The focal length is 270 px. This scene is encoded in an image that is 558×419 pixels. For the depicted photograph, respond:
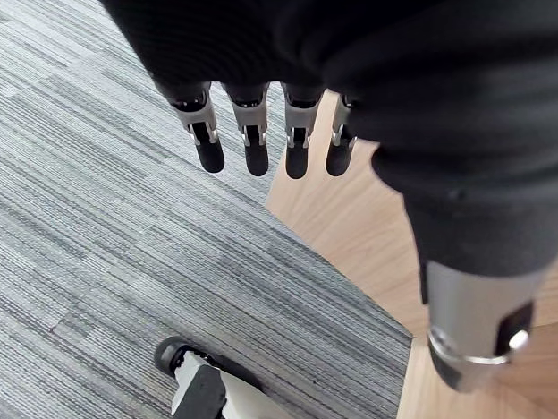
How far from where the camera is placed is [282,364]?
490 millimetres

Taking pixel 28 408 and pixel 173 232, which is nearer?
pixel 28 408

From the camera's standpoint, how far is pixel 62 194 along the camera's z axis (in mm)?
563

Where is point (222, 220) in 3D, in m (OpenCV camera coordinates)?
(-0.126, 0.025, 0.613)

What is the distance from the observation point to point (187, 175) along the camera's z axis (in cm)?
65.6

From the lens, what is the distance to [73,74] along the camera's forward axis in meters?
0.738

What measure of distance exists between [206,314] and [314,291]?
0.223 meters

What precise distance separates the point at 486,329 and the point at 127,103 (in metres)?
0.857

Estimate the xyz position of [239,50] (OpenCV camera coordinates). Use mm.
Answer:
(-9, -38, 67)

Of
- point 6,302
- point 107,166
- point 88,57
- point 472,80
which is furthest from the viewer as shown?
point 88,57

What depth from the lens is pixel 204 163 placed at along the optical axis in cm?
16.6

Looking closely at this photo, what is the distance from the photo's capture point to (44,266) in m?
0.489

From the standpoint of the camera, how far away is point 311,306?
1.823ft

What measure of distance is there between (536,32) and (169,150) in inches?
28.40

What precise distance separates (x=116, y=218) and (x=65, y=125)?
0.280 m

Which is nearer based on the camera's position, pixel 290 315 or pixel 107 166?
pixel 290 315

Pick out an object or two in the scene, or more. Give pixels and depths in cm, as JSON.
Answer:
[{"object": "carpet", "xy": [101, 263], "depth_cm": 51.2}]

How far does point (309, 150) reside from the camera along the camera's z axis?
1.324 feet
